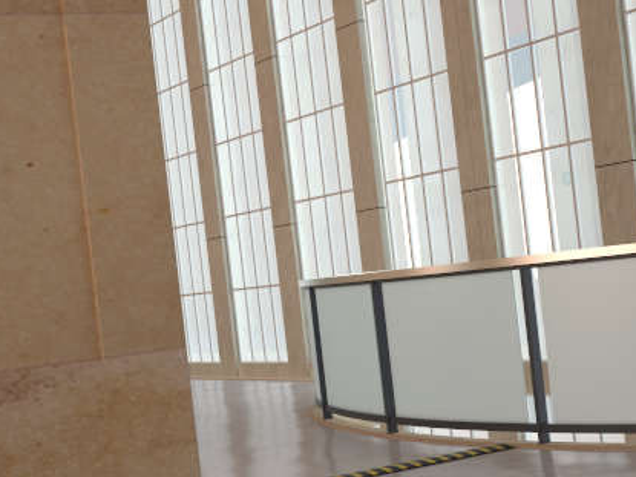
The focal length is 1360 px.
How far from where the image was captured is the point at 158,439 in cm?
817

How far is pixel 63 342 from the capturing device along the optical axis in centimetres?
795

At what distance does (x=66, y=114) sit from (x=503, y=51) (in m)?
15.0

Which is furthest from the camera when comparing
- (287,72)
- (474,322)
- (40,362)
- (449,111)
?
(287,72)

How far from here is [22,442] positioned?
25.4 feet

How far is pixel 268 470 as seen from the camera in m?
12.9

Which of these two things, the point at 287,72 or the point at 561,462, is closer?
the point at 561,462

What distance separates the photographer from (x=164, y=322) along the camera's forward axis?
8259 millimetres

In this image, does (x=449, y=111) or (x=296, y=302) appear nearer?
(x=449, y=111)

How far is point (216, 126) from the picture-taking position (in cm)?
3115

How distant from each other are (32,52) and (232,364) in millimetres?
23511

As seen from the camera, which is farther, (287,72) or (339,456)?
(287,72)

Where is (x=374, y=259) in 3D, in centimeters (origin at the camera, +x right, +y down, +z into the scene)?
(107, 41, 2571)

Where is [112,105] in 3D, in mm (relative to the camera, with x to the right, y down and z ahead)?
(-1242, -804, 8204)

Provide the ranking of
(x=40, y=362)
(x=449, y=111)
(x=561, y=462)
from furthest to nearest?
1. (x=449, y=111)
2. (x=561, y=462)
3. (x=40, y=362)

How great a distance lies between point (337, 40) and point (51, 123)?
730 inches

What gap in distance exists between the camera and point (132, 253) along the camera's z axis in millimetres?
8189

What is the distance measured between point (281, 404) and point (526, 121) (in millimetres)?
6159

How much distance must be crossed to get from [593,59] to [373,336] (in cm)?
745

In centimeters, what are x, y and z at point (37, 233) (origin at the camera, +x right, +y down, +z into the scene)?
(-165, -3, 792)

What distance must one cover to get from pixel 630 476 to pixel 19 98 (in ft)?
18.1

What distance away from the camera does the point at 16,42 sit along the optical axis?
26.1ft

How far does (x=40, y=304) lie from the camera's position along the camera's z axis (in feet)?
25.9
